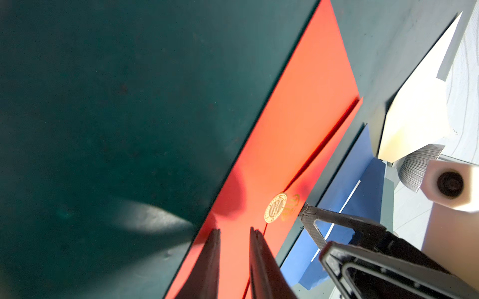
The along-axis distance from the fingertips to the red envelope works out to 4.8 centimetres.
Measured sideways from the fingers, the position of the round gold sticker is 2.9 centimetres to the right.
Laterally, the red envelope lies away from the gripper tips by 5.1 centimetres to the right.
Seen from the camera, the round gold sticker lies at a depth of 12.8 centimetres.
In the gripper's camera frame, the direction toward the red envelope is up.
